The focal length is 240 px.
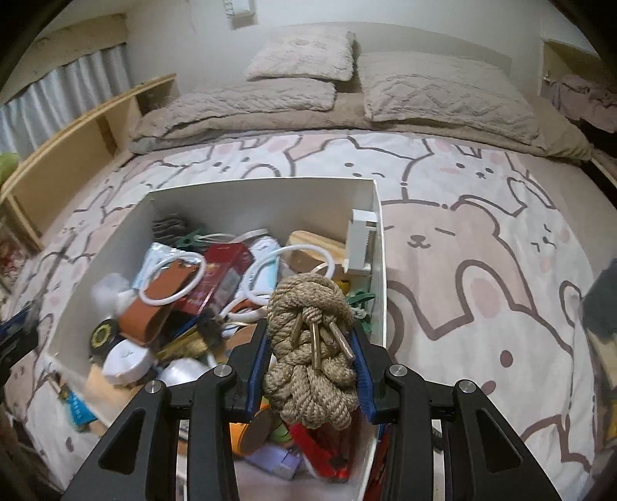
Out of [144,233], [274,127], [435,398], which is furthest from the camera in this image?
[274,127]

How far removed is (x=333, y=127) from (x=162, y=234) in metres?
0.590

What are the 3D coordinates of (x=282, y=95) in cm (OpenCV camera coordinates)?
(-9.3, -55.0, 62.5)

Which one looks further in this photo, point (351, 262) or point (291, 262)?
point (291, 262)

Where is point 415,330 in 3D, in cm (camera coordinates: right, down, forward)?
(11.3, 7.0, 23.3)

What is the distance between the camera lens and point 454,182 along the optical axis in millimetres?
402

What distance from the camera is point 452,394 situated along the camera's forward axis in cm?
6.5

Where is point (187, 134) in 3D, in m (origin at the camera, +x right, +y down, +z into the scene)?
(-0.436, -0.462, 0.668)

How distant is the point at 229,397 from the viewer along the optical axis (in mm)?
67

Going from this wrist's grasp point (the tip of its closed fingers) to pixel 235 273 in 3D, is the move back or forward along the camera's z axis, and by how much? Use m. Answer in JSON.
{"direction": "forward", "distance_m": 0.094}

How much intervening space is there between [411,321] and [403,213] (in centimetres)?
19.1

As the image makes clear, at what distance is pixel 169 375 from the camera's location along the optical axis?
14.3cm

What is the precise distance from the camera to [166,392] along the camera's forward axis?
63 mm

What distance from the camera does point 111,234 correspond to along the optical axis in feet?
0.724

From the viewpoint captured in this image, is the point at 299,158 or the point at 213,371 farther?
the point at 299,158

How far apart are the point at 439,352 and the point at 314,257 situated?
0.168 meters

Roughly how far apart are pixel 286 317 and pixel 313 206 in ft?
0.576

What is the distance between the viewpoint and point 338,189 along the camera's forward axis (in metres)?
0.234

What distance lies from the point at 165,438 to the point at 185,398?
0.060 ft

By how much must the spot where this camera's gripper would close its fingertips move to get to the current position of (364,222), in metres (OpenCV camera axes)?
(0.046, -0.074, 0.076)

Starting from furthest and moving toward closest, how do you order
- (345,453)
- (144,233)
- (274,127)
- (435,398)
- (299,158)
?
(274,127) > (299,158) > (144,233) > (345,453) > (435,398)

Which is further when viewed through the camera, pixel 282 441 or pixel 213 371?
pixel 282 441

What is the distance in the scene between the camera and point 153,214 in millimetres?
288

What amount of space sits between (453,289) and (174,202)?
38.2 cm

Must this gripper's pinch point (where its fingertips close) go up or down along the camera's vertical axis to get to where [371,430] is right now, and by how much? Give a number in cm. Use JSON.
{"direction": "down", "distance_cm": 4.3}

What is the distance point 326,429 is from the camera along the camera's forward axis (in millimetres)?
127

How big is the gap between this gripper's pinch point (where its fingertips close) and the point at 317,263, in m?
0.118
